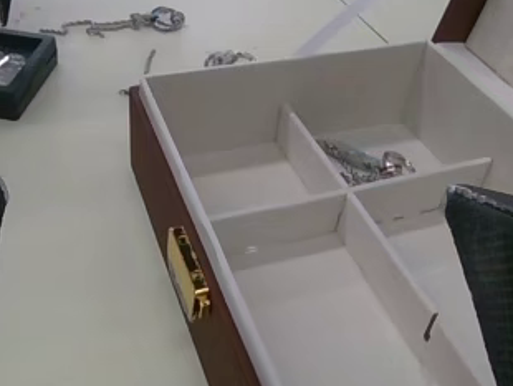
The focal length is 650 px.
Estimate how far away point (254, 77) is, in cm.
33.0
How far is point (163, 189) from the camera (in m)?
0.285
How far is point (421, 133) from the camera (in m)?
0.363
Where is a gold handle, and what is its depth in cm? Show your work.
Position in the image: (184, 267)
Edges: (169, 229), (202, 317)
Span in the image = √((202 − 169)² + (317 − 229)²) = 94 px
True span ≈ 3.6 cm
Distance from the camera = focal length × true span ÷ span in the image = 650 × 3.6 ÷ 94 = 24.9 cm
